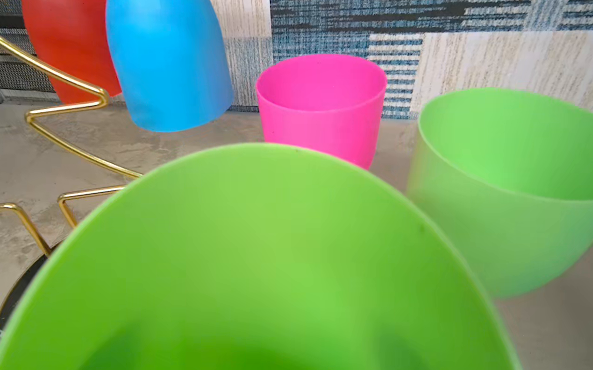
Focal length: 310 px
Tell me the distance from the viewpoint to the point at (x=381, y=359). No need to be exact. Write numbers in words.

ten centimetres

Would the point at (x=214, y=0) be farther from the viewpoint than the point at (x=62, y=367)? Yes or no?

yes

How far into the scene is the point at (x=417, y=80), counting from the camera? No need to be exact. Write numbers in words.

forty-seven centimetres

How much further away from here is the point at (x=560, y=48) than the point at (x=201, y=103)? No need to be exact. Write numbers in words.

twenty-two centimetres

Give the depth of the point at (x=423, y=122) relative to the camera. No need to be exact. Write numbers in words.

seventeen centimetres

